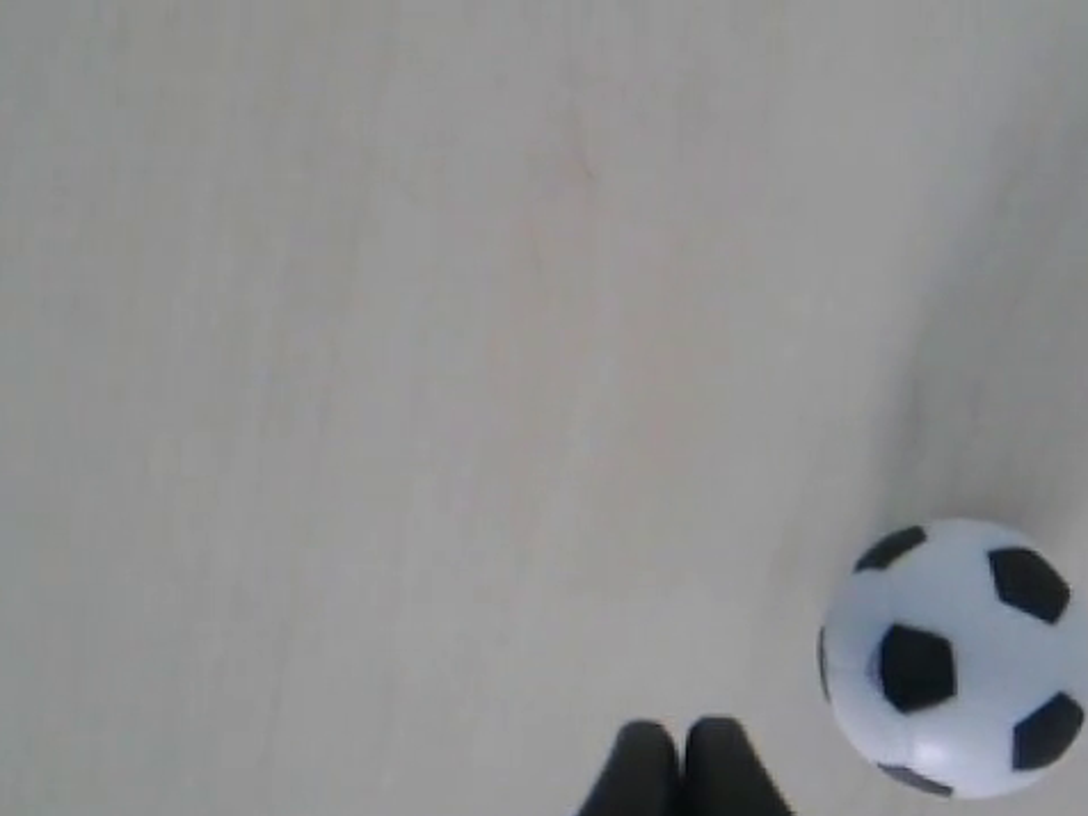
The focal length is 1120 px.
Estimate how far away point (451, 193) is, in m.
0.15
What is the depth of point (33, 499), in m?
0.16
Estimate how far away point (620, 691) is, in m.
0.17
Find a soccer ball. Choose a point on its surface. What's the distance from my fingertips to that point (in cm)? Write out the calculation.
Where the fingertips would meet: at (684, 802), depth ~ 12.0 cm
Soccer ball: at (958, 645), depth ~ 12.7 cm
Forward = object depth - fingertip depth = 12.7 - 12.0 = 0.7 cm
Right of the fingertips ~ 3.1 cm
Down from the fingertips ~ -1.6 cm
Straight-line distance = sqrt(forward**2 + right**2 + down**2) = sqrt(0.7**2 + 3.1**2 + (-1.6)**2) = 3.6 cm
